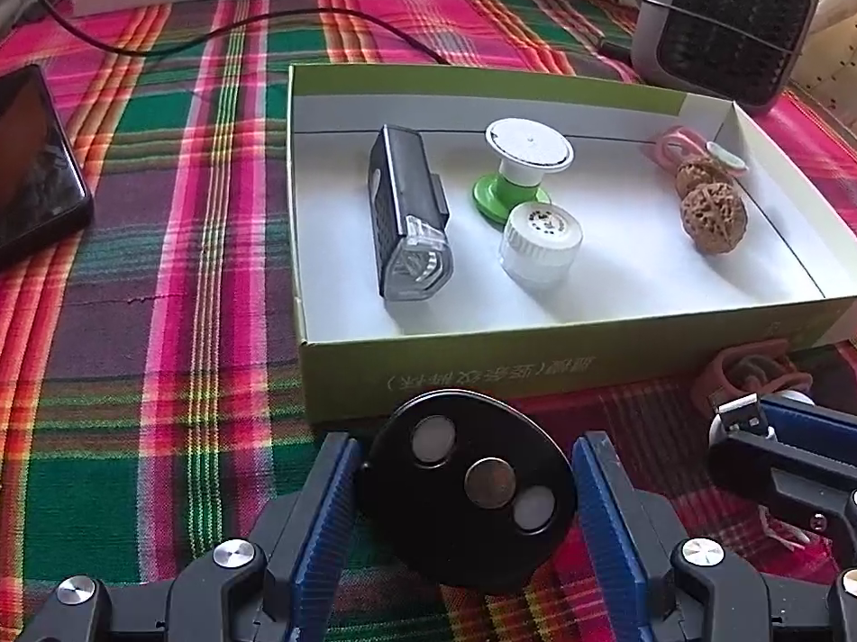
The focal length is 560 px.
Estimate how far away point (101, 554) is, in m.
0.11
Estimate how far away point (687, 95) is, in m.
0.27
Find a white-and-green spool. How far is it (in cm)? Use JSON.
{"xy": [520, 167], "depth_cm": 20.2}
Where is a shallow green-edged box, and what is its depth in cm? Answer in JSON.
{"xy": [556, 360], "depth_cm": 15.3}
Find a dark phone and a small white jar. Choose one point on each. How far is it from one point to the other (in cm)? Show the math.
Dark phone: pixel (2, 176), depth: about 17.3 cm
Small white jar: pixel (542, 243), depth: about 18.6 cm
Difference in the image plane: about 22.9 cm
Depth difference = 18.6 - 17.3 = 1.3 cm
Total distance = sqrt(difference in the image plane^2 + depth difference^2) = sqrt(22.9^2 + 1.3^2) = 22.9 cm
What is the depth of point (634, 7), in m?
0.50
